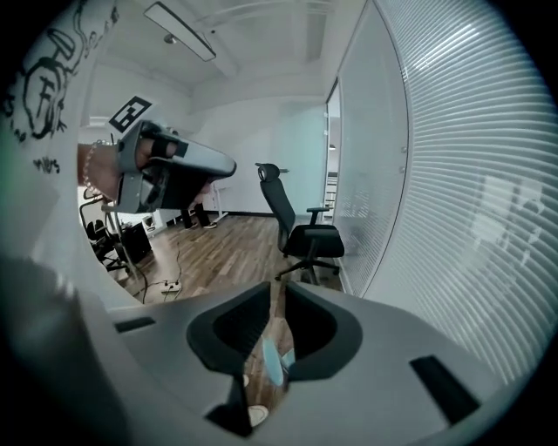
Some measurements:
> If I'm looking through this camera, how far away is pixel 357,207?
About 3.4 ft
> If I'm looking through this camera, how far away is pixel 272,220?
About 9.4 ft
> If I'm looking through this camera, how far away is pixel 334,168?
About 8.4 ft
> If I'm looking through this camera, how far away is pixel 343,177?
About 4.7 ft
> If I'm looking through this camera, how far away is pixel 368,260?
About 2.6 ft
